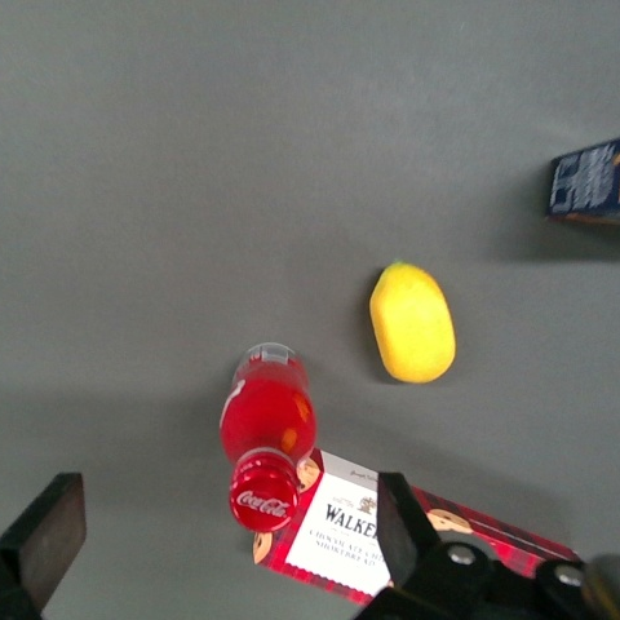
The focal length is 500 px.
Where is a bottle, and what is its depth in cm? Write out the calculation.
Location: (266, 425)
Edge pixels: (221, 437), (315, 437)
Apparent size = 315 - 221 = 94 px
Physical size ≈ 5.0 cm
Depth = focal length * physical size / apparent size = 500 * 5.0 / 94 = 26.6 cm
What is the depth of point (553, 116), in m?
0.348
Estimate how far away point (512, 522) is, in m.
0.392
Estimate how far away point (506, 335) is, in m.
0.371
